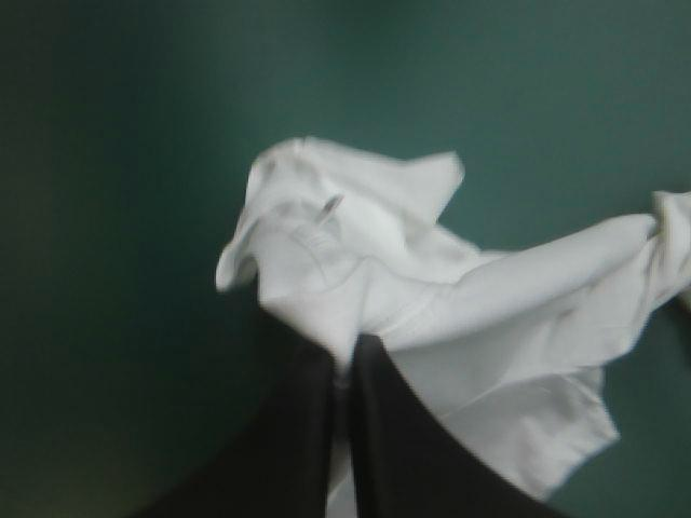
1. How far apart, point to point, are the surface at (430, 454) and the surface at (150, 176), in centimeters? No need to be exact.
38 centimeters
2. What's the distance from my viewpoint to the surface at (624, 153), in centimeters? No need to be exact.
43 centimeters
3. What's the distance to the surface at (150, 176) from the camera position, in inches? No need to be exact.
16 inches
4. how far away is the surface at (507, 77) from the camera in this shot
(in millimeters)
447 millimeters
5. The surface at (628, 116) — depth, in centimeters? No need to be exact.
44 centimeters
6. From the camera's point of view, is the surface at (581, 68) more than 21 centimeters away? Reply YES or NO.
YES
